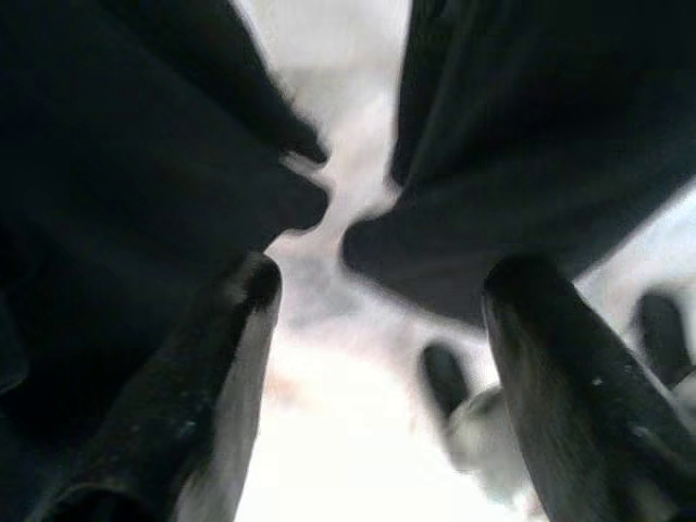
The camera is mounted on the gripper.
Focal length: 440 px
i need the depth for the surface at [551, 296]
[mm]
77 mm.

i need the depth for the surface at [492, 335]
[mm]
91 mm.

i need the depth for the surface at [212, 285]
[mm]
74 mm.

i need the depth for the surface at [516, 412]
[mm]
83 mm.

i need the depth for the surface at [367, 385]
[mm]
613 mm.

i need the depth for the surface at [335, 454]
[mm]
611 mm.

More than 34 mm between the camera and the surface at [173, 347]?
Yes.

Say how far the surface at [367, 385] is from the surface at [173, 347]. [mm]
577 mm.

